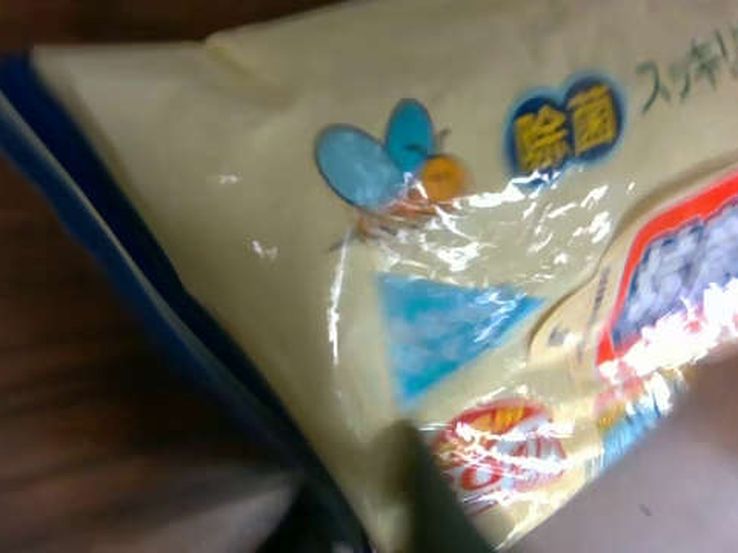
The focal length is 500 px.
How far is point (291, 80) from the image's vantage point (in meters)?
0.070

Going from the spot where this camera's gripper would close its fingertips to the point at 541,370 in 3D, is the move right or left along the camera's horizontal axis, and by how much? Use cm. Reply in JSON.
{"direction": "right", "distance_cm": 3.7}

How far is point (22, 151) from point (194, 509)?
0.206 ft

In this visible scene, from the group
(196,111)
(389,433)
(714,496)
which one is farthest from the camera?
(714,496)

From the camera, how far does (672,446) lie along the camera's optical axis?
0.201 meters

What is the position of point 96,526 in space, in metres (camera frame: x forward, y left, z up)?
(0.078, 0.043, -0.039)

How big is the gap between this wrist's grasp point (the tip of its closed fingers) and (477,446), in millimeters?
26

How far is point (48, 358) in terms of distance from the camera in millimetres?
68

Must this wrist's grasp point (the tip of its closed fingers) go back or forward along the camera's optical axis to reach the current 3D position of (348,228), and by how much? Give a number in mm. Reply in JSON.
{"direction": "back", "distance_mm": 20}

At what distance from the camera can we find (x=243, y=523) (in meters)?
0.094

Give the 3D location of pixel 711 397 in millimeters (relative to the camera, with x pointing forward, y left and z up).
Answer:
(210, -148, -52)

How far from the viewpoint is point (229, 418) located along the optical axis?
0.086 m

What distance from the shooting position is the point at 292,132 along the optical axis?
2.74 inches

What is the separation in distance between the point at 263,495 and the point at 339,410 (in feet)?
0.084

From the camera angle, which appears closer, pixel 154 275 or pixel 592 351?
pixel 154 275

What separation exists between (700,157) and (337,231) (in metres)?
0.090

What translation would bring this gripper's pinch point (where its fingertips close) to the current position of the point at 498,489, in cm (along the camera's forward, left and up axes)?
(2.4, -3.0, -1.8)

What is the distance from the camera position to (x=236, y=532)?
9.3cm

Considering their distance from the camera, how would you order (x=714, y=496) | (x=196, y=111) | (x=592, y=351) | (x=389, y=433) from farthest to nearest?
1. (x=714, y=496)
2. (x=592, y=351)
3. (x=389, y=433)
4. (x=196, y=111)

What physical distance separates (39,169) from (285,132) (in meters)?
0.031

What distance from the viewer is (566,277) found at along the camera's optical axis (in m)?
0.101

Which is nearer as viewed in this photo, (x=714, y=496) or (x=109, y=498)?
(x=109, y=498)

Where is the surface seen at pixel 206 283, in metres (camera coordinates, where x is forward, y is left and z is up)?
(0.072, 0.023, -0.001)

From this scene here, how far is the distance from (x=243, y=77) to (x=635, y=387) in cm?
13.2

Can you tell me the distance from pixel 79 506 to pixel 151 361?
25mm

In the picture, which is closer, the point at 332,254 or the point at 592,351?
the point at 332,254

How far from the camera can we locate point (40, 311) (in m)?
0.066
